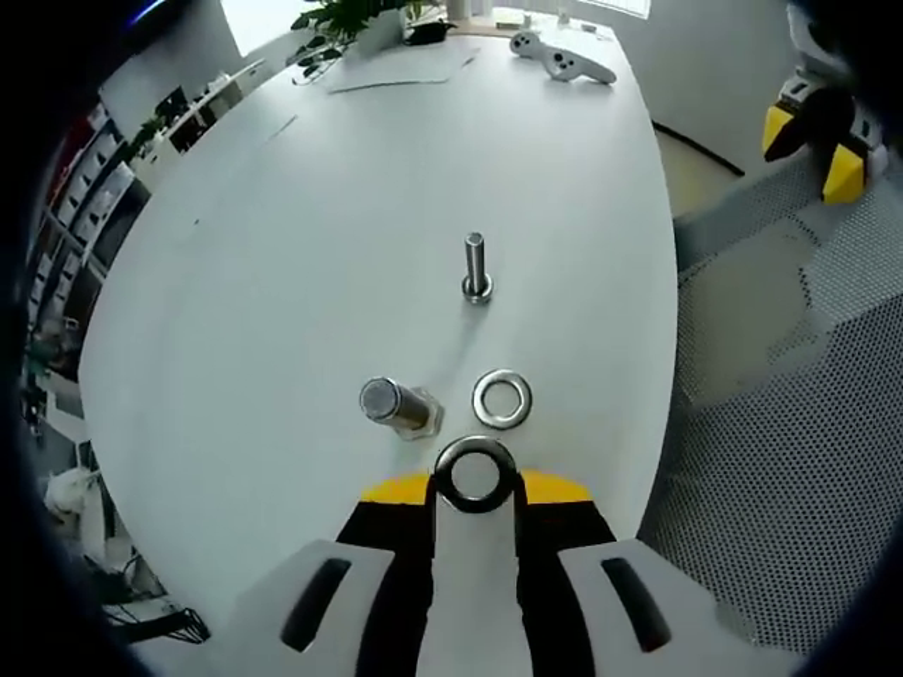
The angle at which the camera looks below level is 69°.
